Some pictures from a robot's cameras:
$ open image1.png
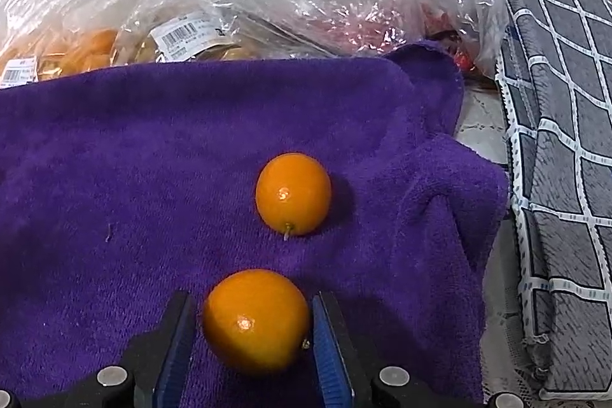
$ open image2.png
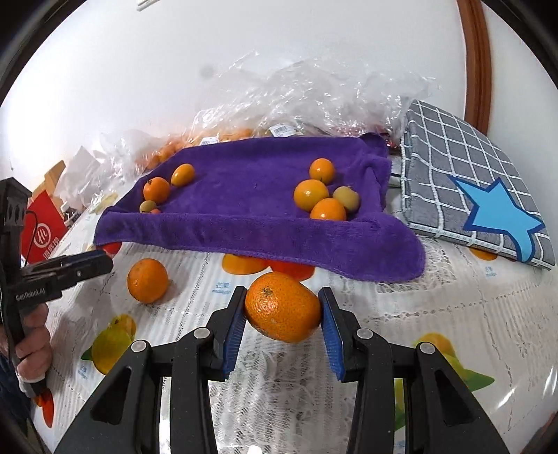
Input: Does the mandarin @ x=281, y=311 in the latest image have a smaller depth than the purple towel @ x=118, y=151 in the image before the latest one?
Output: Yes.
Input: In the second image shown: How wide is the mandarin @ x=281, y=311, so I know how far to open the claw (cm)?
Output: 4.0
